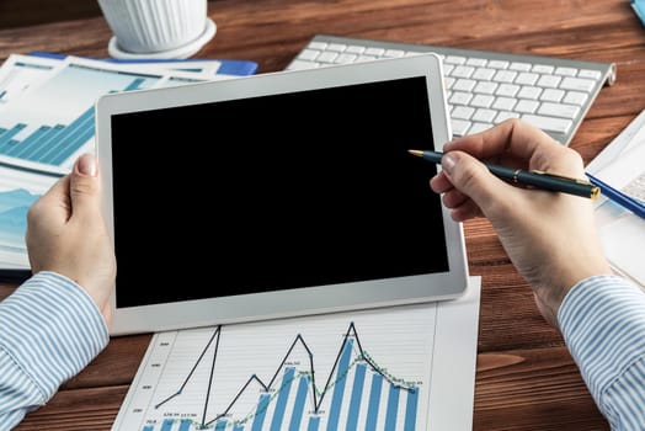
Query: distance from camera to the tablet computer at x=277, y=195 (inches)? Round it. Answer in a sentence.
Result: The distance from the camera to the tablet computer at x=277, y=195 is 35 in.
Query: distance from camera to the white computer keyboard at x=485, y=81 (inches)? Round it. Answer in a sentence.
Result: The distance from the camera to the white computer keyboard at x=485, y=81 is 41 in.
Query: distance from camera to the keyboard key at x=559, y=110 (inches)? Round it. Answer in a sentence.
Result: The distance from the camera to the keyboard key at x=559, y=110 is 39 in.
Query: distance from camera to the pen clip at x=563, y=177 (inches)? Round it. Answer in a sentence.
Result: The distance from the camera to the pen clip at x=563, y=177 is 32 in.
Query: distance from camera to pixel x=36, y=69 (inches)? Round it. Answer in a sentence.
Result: The distance from the camera to pixel x=36, y=69 is 46 in.
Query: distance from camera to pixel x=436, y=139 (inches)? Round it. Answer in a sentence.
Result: The distance from the camera to pixel x=436, y=139 is 35 in.
